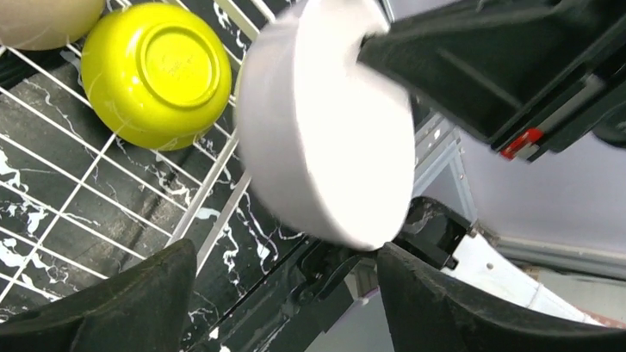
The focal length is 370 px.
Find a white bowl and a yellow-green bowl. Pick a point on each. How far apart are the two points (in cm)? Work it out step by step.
White bowl: pixel (324, 113), depth ≈ 18.4 cm
Yellow-green bowl: pixel (157, 72), depth ≈ 25.4 cm
Difference across the image ≈ 11.7 cm
Depth difference = 25.4 - 18.4 = 7.0 cm
Total distance = √(difference across the image² + depth difference²) = √(11.7² + 7.0²) = 13.6 cm
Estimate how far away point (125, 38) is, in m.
0.24
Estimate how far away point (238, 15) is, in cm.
27.0
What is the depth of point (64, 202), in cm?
30.5
